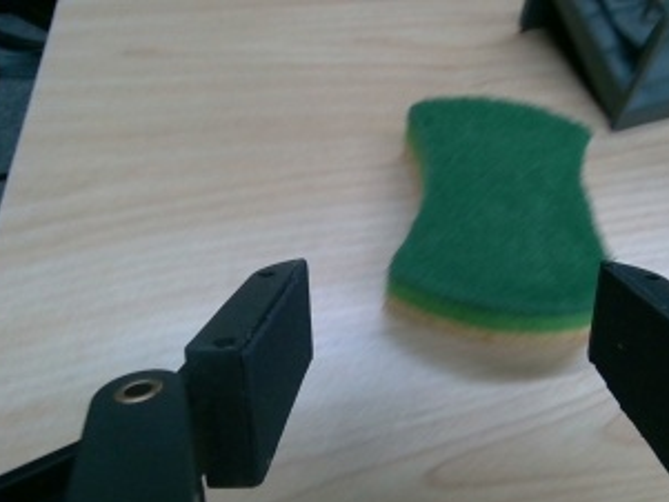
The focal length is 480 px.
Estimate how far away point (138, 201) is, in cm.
19.0
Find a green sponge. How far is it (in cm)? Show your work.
Pixel: (498, 254)
Opposite edges: (424, 206), (592, 226)
Apparent size = √((592 − 424)² + (226 − 206)²) = 169 px
Physical size ≈ 5.8 cm
Distance = focal length × physical size ÷ apparent size = 480 × 5.8 ÷ 169 = 16.5 cm
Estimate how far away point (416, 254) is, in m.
0.157
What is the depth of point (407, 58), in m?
0.257
